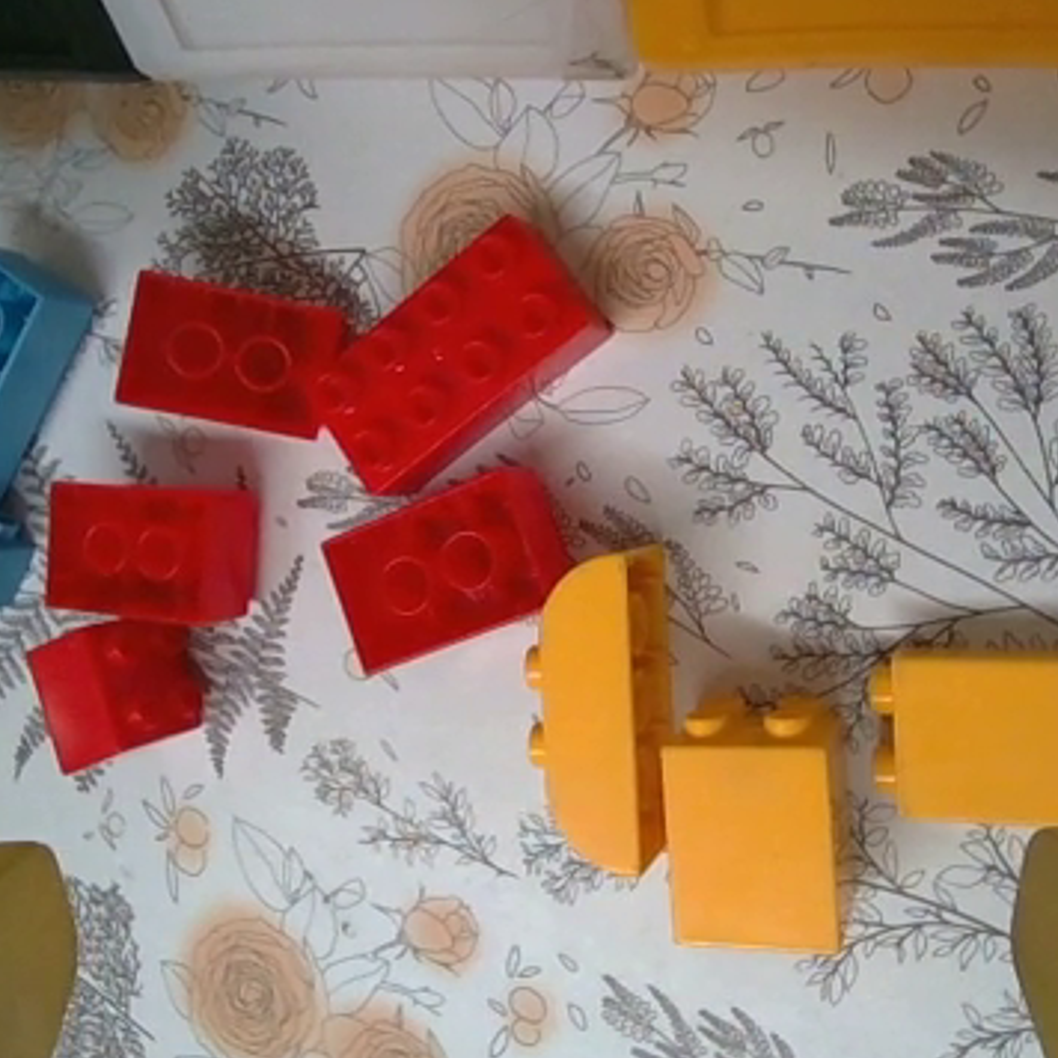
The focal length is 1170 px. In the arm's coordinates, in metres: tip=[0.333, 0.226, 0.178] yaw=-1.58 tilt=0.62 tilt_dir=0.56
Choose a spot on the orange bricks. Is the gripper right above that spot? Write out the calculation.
Orange bricks: pixel (744, 762)
Where the gripper would land: (811, 661)
Gap right in the picture ≈ -0.009 m
Gap up in the picture ≈ -0.015 m
Picture right, in the arm's axes = (cos(yaw), sin(yaw)) = (cos(-1.58), sin(-1.58)) = (-0.009, -1.000)
Picture up, in the arm's axes = (-sin(yaw), cos(yaw)) = (1.000, -0.009)
Move = gap right * picture right + gap up * picture up = -0.009 * (-0.009, -1.000) + (-0.015) * (1.000, -0.009) = (-0.015, 0.009) m
Goal = tip + move = (0.333, 0.226) + (-0.015, 0.009) = (0.318, 0.235) m
Distance to move = sqrt((-0.015)^2 + 0.009^2) = 0.017 m
Lined up (within 0.02 m)? 0.017 < 0.02, so yes
